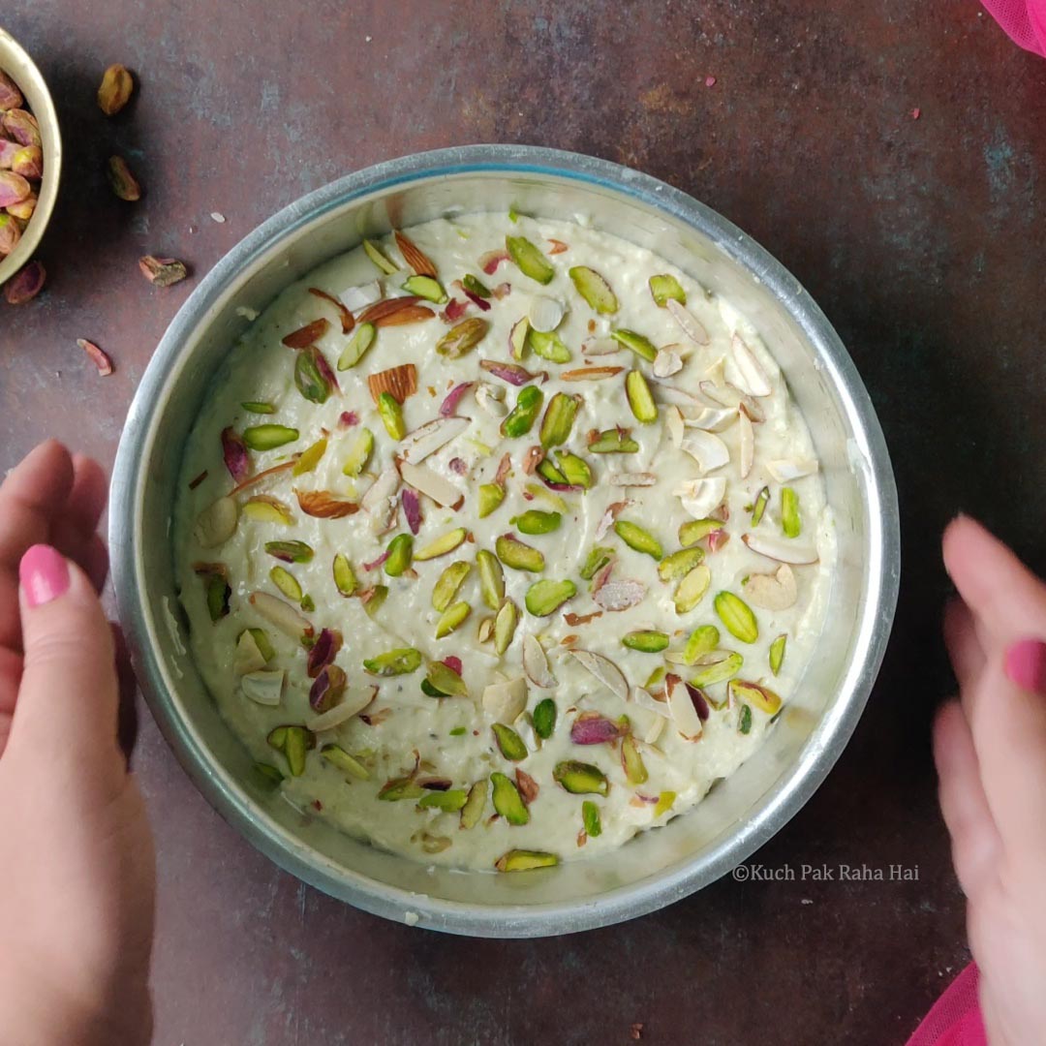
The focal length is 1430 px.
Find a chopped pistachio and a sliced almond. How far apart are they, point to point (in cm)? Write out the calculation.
Chopped pistachio: at (525, 861), depth ≈ 37.0 cm
Sliced almond: at (343, 708), depth ≈ 36.4 cm
Offset across the image ≈ 6.2 cm
Depth offset = 37.0 − 36.4 = 0.6 cm
Total distance = √(offset across the image² + depth offset²) = √(6.2² + 0.6²) = 6.2 cm
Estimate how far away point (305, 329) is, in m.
0.37
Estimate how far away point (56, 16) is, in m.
0.38
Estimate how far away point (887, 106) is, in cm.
38.6
